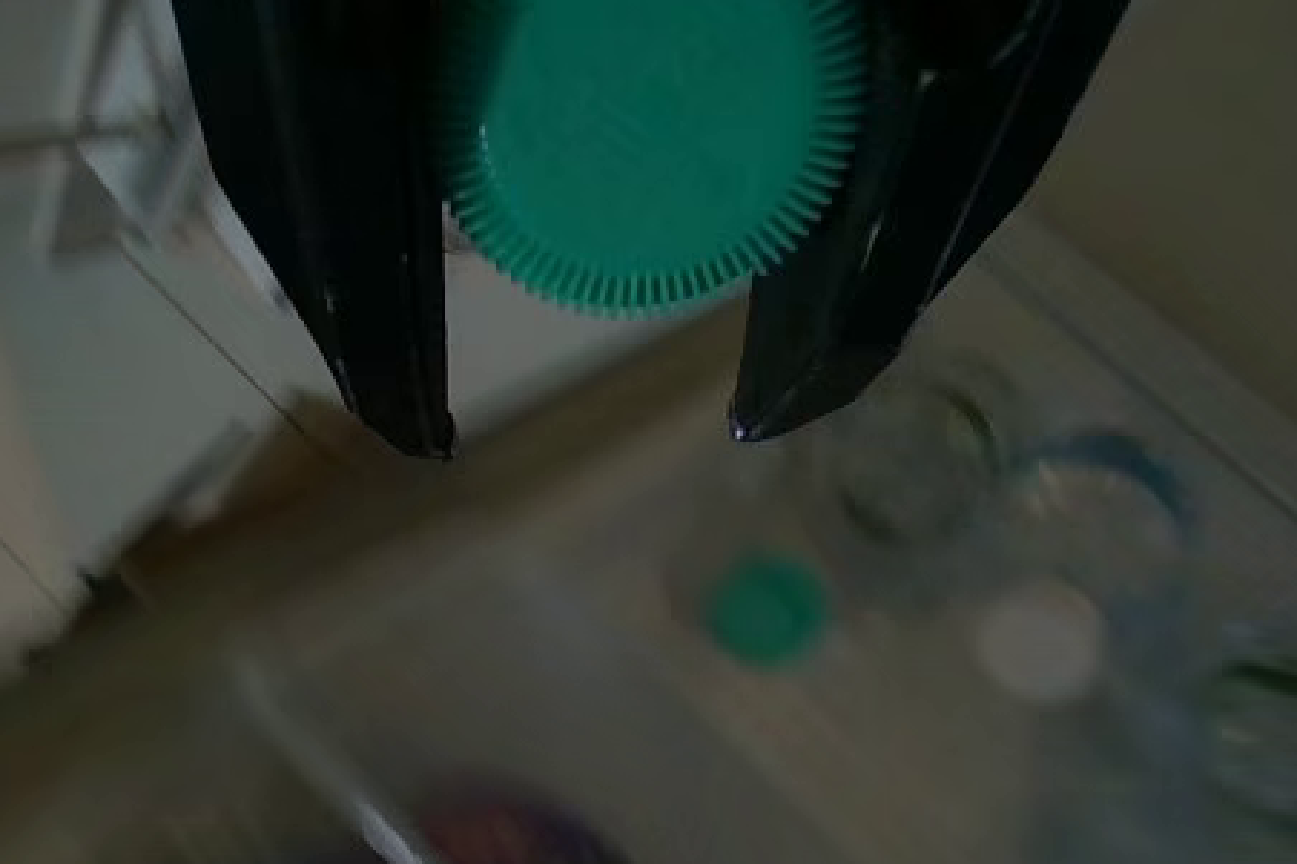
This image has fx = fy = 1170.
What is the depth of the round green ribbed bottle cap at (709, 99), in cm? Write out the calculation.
Real size ≈ 2.6 cm
Edges: (434, 99), (859, 99)
Size in the image = 859 - 434 = 425 px
Depth = focal length · real size / size in the image = 1170 · 2.6 / 425 = 7.2 cm
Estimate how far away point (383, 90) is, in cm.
7.1
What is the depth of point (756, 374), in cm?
10.2
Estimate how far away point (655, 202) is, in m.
0.077
